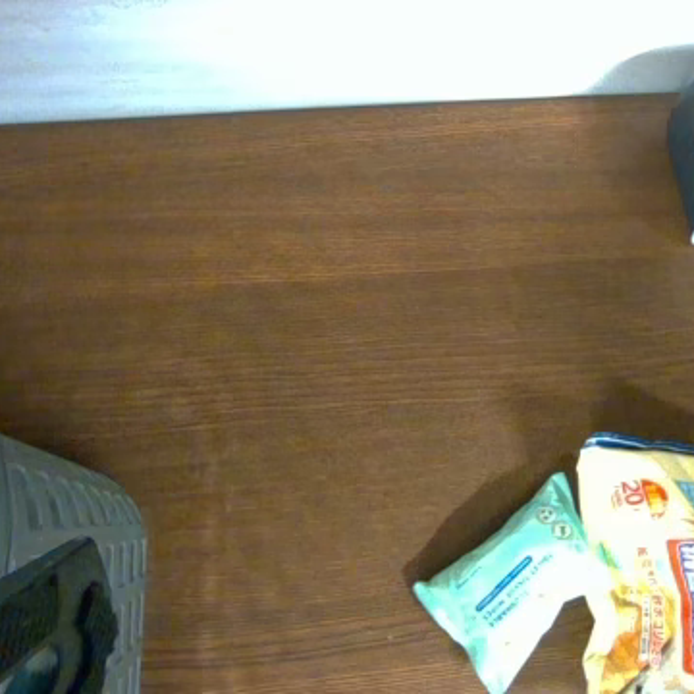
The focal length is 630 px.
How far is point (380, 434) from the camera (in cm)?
46.0
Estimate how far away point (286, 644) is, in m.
0.42
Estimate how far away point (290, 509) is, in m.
0.44
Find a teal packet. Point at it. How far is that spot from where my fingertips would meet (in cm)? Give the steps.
Where the fingertips would meet: at (415, 570), depth ≈ 9.5 cm
Teal packet: at (492, 598), depth ≈ 41.3 cm
Ahead = object depth - fingertip depth = 41.3 - 9.5 = 31.8 cm
Right of the fingertips ≈ 4.8 cm
Down from the fingertips ≈ 13.1 cm
Total distance = √(ahead² + right² + down²) = √(31.8² + 4.8² + 13.1²) = 34.7 cm
